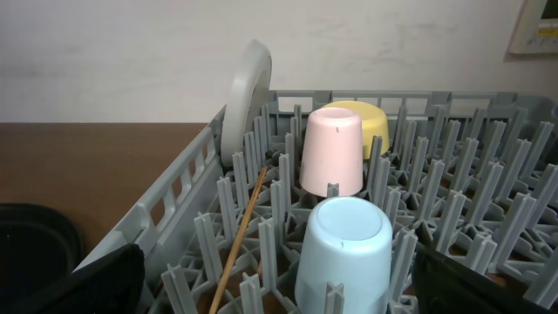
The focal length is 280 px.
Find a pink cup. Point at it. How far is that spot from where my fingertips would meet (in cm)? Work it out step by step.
Where the fingertips would meet: at (275, 260), depth ≈ 9.5 cm
Pink cup: at (332, 153), depth ≈ 29.6 cm
Forward = object depth - fingertip depth = 29.6 - 9.5 = 20.1 cm
Right of the fingertips ≈ 5.9 cm
Down from the fingertips ≈ -3.8 cm
Distance = √(forward² + right² + down²) = √(20.1² + 5.9² + (-3.8)²) = 21.3 cm
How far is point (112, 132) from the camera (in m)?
0.637
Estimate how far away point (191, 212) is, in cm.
31.0
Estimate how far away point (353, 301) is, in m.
0.191
